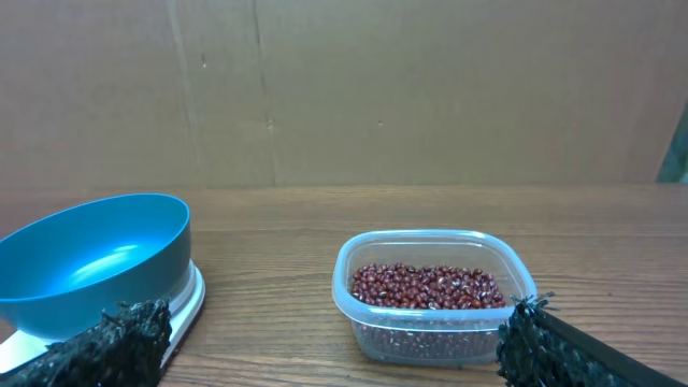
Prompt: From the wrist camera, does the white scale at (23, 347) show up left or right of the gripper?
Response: I'd say left.

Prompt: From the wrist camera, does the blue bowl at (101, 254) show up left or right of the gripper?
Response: I'd say left.

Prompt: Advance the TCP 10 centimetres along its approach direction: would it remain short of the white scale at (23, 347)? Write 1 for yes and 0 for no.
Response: 1

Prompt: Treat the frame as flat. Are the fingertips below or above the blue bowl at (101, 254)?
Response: The fingertips appear below the blue bowl at (101, 254) in the frame.

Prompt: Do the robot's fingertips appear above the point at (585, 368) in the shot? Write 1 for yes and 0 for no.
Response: 1.

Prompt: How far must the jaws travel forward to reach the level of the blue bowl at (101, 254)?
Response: 9.4 inches ahead.

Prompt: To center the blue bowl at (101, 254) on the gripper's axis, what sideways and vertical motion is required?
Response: The gripper should go 10.3 inches left and 5.8 inches down.

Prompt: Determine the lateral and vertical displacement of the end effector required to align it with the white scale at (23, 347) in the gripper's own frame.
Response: You'd move 11.0 inches left and 7.1 inches down.

